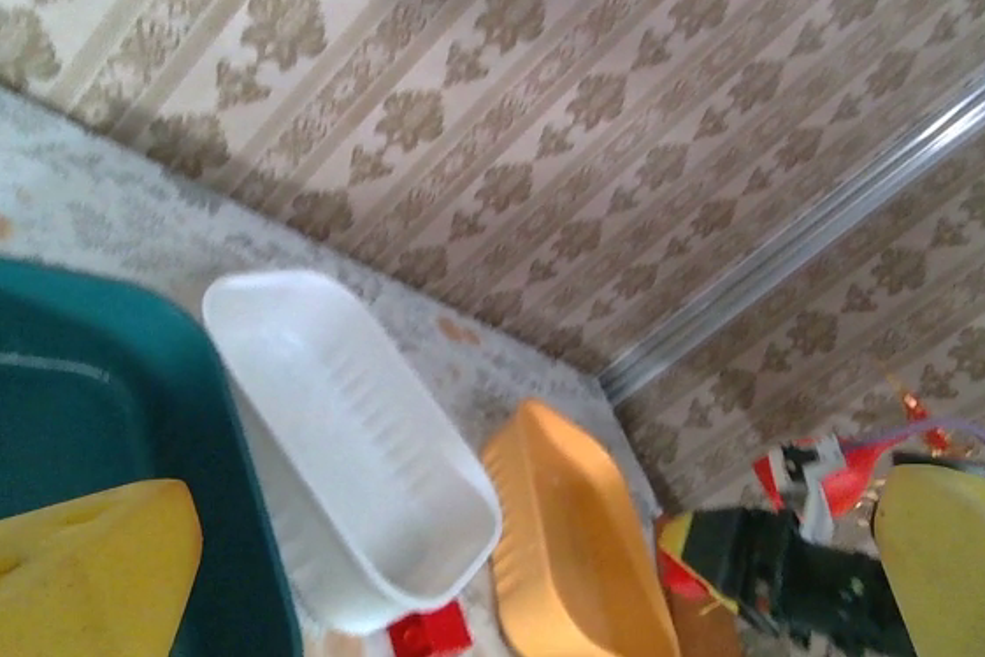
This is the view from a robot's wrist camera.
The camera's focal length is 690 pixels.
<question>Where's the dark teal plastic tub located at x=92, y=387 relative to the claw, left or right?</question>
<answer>left</answer>
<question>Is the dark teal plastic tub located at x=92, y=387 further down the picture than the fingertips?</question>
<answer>no</answer>
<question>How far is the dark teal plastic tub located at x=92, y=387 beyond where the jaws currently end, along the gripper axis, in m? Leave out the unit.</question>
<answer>0.241</answer>
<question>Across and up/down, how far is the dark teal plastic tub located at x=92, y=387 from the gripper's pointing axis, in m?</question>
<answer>0.245 left, 0.161 down</answer>
